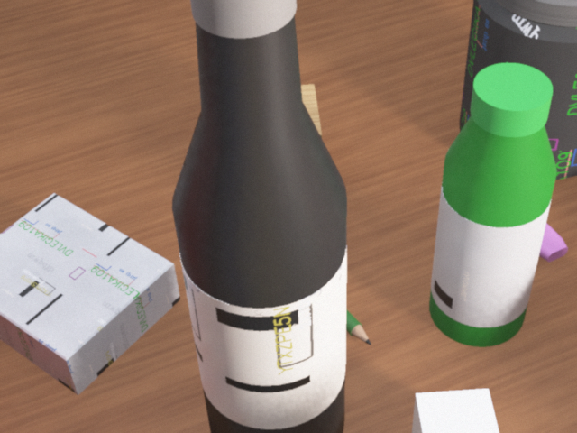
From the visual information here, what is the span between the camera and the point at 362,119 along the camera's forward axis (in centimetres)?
57.2

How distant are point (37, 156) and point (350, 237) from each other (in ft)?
0.628

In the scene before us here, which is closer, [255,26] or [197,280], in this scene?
[255,26]

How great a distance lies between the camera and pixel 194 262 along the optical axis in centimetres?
32.4

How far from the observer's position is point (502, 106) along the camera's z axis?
1.192ft

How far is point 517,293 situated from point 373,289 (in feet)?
0.256

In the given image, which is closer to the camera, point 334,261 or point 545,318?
point 334,261

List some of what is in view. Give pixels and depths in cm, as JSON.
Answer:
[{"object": "box", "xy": [77, 291], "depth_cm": 44.8}]

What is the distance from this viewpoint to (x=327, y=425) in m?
0.395

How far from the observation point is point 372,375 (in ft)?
1.454

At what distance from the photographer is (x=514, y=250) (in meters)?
0.406

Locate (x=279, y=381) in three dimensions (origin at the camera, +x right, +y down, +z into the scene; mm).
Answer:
(-3, 61, 356)

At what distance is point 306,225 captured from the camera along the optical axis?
0.309m

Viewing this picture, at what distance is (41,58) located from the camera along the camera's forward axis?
62.7 centimetres

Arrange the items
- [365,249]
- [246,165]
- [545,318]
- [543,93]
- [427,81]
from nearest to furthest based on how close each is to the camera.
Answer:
[246,165] < [543,93] < [545,318] < [365,249] < [427,81]

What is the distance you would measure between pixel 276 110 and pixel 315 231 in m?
0.046

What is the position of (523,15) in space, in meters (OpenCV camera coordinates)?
(0.112, -0.096, 0.461)

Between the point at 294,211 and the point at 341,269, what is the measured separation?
4.3 centimetres
